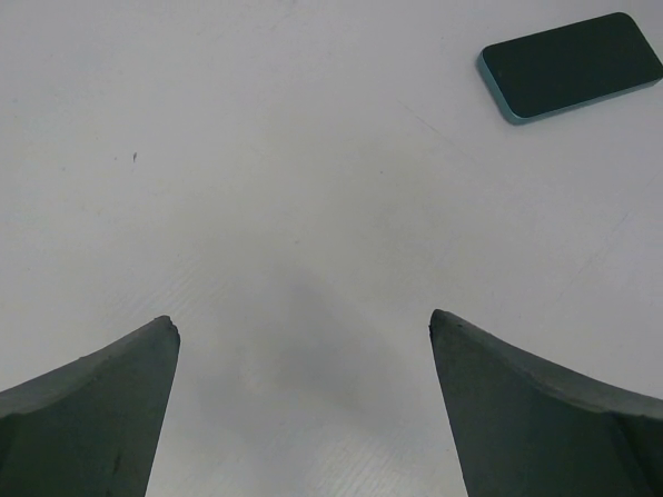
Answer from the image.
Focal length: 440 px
the phone from gripper fingertips: 0.322m
